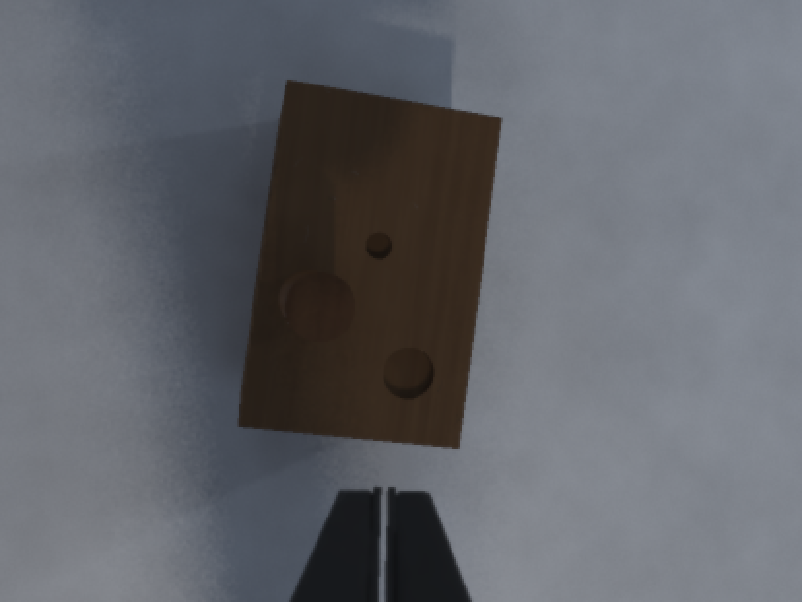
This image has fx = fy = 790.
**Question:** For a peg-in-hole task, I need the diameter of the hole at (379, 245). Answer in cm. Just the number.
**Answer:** 0.8

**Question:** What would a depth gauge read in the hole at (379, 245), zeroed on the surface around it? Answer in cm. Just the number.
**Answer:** 0.4

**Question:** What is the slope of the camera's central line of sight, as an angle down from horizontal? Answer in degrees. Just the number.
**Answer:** 79

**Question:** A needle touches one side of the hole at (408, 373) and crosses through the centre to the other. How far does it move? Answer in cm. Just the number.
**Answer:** 1.4

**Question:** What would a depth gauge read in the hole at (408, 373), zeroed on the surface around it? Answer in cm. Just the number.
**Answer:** 0.4

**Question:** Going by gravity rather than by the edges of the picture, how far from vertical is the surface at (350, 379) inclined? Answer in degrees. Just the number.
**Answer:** 90

